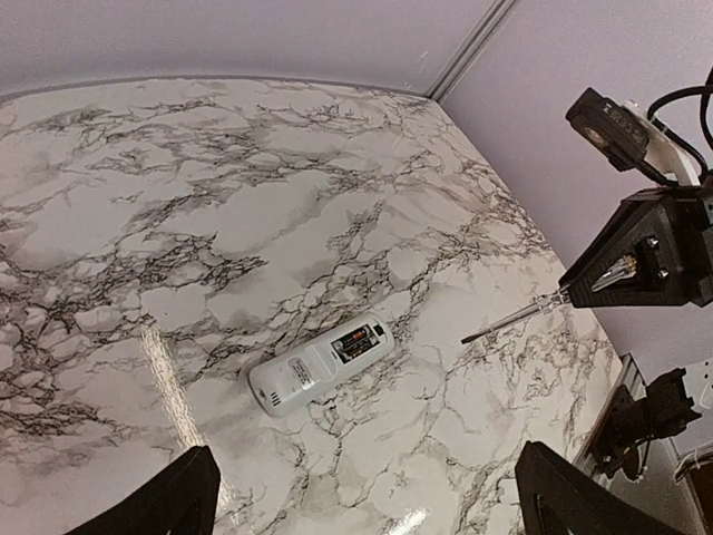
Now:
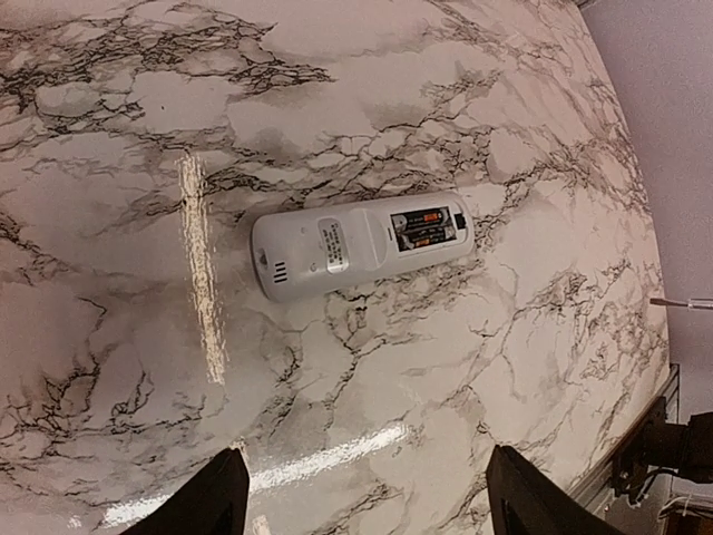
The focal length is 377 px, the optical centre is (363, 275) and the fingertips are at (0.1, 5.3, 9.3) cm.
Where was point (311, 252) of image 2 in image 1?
[289, 381]
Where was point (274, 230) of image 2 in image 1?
[262, 374]
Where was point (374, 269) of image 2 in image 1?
[332, 380]
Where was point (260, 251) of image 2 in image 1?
[258, 389]
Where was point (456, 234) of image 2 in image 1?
[378, 339]
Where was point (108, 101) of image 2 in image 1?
[129, 316]
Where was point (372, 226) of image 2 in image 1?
[321, 354]
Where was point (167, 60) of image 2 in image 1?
[157, 279]
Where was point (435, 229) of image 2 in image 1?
[362, 341]
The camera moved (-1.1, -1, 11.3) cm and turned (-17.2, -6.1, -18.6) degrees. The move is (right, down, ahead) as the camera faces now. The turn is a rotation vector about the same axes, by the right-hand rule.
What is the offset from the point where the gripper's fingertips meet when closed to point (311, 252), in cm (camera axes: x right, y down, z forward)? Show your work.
Same point in image 1: (289, 381)
Lens distortion: too large to triangulate
Depth by eye ~ 18.1 cm
Right of the camera = (x - centre x) * depth / focal length = (311 - 363) * 18.1 / 377 = -2.5 cm
Down from the camera = (y - centre y) * depth / focal length = (252 - 275) * 18.1 / 377 = -1.1 cm
Offset = (right, down, depth) - fingertips = (-2.5, -1.1, 18.1) - (0.1, 5.3, 9.3) = (-2.6, -6.4, 8.8) cm
If I closed now, would that point be between the fingertips? no
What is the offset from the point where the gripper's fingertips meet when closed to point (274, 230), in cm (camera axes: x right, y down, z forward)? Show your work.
Same point in image 1: (262, 374)
Lens distortion: too large to triangulate
Depth by eye ~ 17.8 cm
Right of the camera = (x - centre x) * depth / focal length = (274 - 363) * 17.8 / 377 = -4.2 cm
Down from the camera = (y - centre y) * depth / focal length = (230 - 275) * 17.8 / 377 = -2.1 cm
Offset = (right, down, depth) - fingertips = (-4.2, -2.1, 17.8) - (0.1, 5.3, 9.3) = (-4.3, -7.4, 8.5) cm
If I closed now, would that point be between the fingertips? no
